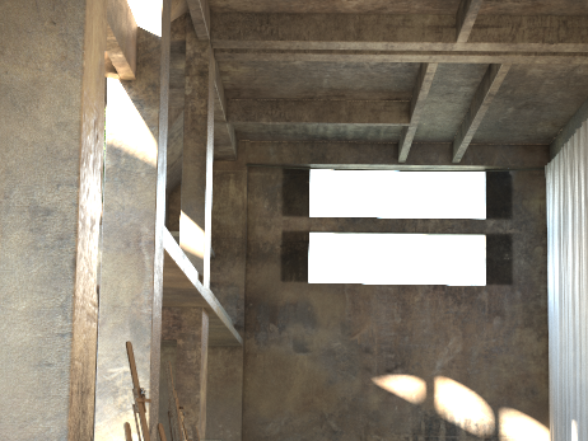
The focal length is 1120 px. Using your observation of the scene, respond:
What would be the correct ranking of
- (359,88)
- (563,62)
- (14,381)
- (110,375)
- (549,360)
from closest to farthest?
(14,381)
(110,375)
(563,62)
(359,88)
(549,360)

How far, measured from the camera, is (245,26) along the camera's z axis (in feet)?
68.8

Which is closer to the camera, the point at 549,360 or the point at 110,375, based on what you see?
the point at 110,375

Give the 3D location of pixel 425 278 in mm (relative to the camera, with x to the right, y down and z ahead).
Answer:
(6810, 3050, 57801)

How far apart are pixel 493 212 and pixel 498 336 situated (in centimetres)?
330

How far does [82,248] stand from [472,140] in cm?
2441

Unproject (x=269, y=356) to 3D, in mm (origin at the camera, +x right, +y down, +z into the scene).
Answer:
(-653, 3589, 29242)

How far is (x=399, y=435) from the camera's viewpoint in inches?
1134

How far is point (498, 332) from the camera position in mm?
29258

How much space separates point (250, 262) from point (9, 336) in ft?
78.6

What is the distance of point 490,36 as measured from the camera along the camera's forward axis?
821 inches

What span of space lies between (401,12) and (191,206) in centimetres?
526

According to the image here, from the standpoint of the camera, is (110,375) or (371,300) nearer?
(110,375)

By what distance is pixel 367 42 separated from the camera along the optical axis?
20.9 metres

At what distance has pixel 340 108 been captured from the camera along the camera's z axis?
86.1 ft

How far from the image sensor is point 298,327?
96.4 feet

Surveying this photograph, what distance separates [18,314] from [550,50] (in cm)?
1697

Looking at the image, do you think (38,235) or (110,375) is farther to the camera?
(110,375)

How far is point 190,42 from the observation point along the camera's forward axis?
20926 mm

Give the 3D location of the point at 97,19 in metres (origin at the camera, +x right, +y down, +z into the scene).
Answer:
(-1.11, -1.12, 6.38)

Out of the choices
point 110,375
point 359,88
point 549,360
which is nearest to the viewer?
point 110,375

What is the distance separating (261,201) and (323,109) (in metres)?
4.57

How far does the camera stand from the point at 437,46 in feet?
69.0
